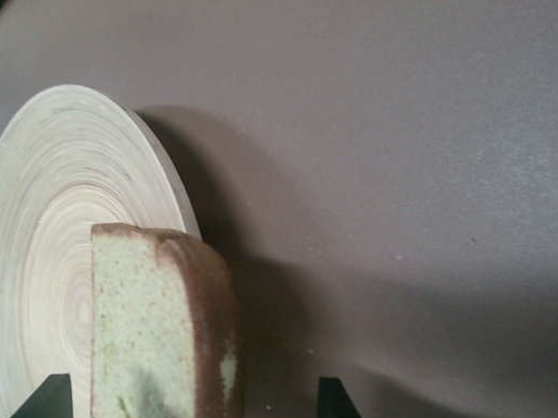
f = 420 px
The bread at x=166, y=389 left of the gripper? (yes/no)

Yes.

